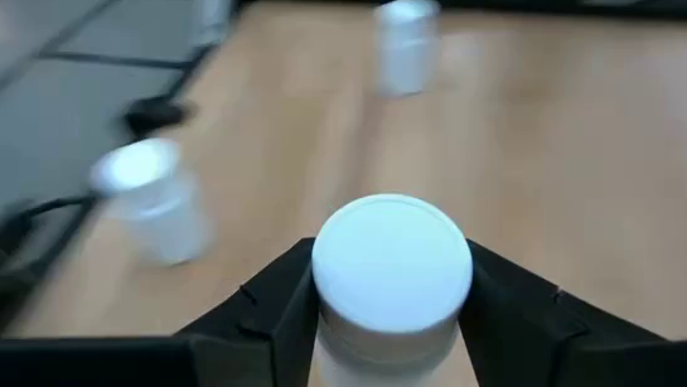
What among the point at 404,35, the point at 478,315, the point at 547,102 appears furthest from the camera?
the point at 547,102

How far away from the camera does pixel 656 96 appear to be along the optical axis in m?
0.355

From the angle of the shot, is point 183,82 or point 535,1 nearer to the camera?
point 183,82

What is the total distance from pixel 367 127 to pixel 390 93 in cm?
5.2

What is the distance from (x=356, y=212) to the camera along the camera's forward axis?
0.097m

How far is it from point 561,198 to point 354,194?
14.3cm

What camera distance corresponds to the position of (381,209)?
9.7 cm

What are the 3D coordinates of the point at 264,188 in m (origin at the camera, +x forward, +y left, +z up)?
(0.292, 0.057, 0.004)

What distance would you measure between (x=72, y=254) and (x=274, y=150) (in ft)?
0.495

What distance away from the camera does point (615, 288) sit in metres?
0.237

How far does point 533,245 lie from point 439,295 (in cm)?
20.1

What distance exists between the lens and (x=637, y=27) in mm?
434

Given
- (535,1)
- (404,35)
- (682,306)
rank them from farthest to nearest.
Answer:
(535,1) → (404,35) → (682,306)

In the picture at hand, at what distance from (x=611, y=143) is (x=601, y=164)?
29 millimetres

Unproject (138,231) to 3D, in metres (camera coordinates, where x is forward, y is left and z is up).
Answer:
(0.225, 0.114, -0.021)

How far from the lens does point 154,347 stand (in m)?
0.036

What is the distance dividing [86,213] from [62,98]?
6.210 feet

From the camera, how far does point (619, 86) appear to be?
0.366 m

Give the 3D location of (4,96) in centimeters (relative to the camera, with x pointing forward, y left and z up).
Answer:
(180.8, 152.9, 43.8)

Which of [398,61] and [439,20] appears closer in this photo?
[398,61]

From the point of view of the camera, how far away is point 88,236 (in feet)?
0.874

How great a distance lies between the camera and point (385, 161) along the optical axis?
30.8 centimetres

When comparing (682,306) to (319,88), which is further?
(319,88)
